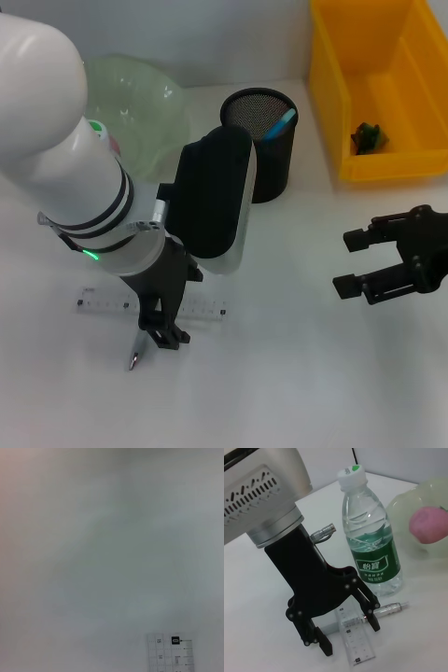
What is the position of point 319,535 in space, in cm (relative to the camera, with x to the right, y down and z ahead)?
(-1.6, -2.4, 27.8)

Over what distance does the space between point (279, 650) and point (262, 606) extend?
114 millimetres

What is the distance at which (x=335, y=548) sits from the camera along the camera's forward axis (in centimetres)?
56.0

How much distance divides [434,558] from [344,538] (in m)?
0.197

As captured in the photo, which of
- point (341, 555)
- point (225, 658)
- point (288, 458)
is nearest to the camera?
point (288, 458)

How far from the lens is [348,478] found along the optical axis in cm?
32.2

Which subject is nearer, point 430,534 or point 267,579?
point 430,534

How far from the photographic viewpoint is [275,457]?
20.3 cm

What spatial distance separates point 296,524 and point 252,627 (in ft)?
0.823

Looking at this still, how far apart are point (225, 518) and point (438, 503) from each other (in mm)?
425

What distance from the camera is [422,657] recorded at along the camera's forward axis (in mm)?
311

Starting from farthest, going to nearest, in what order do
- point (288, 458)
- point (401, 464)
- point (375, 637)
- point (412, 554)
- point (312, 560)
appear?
point (401, 464)
point (412, 554)
point (375, 637)
point (312, 560)
point (288, 458)

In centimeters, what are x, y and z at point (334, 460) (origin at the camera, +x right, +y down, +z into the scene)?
(-0.4, -29.8, 86.5)

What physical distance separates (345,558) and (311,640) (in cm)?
22.8

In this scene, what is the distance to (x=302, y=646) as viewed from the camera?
14.83 inches

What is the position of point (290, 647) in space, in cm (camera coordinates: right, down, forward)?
(-6.1, 11.6, 38.2)

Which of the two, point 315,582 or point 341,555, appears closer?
point 315,582

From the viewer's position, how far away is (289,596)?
1.556 ft

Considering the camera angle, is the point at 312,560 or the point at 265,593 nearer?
the point at 312,560

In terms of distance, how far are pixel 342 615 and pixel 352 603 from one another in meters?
0.030

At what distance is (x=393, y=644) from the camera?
335 millimetres

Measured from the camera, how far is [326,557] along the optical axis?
541mm

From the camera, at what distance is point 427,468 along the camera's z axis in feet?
2.050
